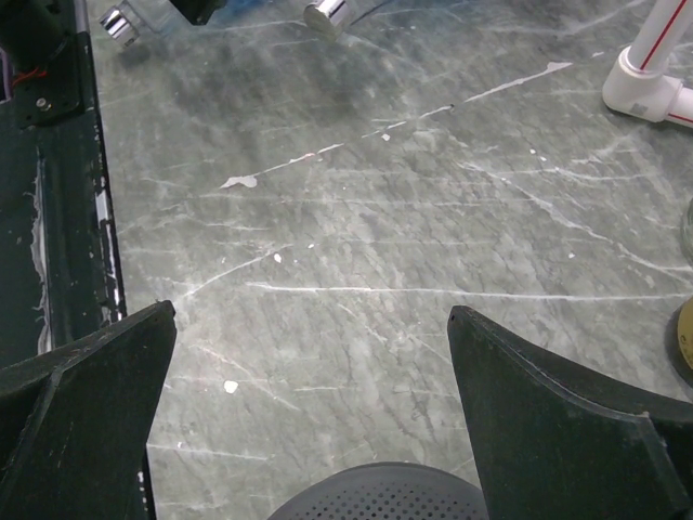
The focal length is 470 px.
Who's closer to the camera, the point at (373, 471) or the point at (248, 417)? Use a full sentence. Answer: Between the point at (248, 417) and the point at (373, 471), the nearer to the camera turns out to be the point at (373, 471).
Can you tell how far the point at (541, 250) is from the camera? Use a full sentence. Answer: The point at (541, 250) appears at a camera distance of 36.1 cm.
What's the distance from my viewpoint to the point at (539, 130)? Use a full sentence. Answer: In camera coordinates, the point at (539, 130) has a depth of 39.8 cm.
